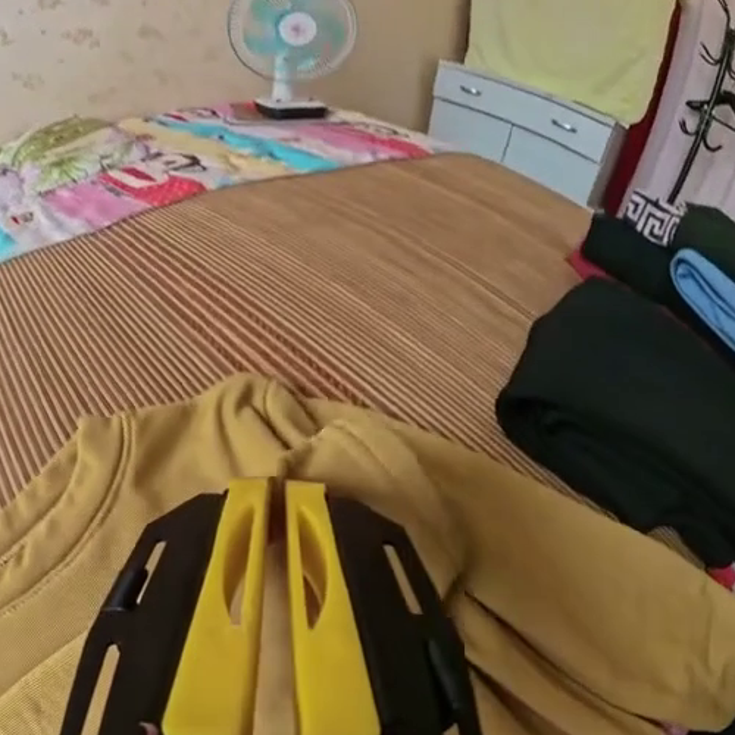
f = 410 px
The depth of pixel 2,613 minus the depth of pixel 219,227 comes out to -46cm.
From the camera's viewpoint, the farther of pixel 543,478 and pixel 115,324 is pixel 115,324.
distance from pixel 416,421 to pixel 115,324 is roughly 35cm
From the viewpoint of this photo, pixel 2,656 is 15cm away.
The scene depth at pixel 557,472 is 37cm.
